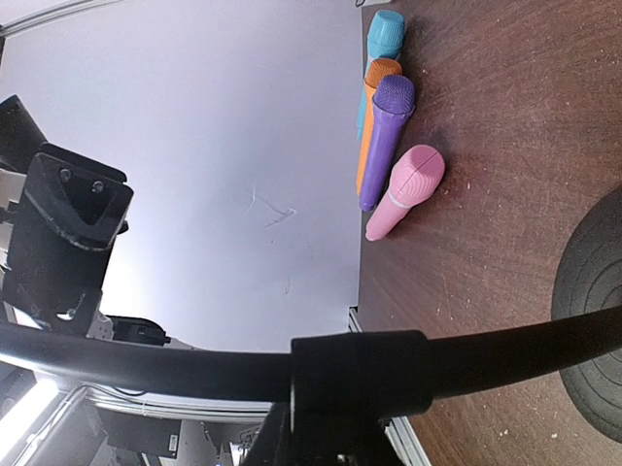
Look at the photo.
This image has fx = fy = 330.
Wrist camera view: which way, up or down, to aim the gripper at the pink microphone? Up.
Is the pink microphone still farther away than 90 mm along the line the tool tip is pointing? Yes.
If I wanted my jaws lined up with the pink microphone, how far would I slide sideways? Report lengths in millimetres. Right by 85 mm.
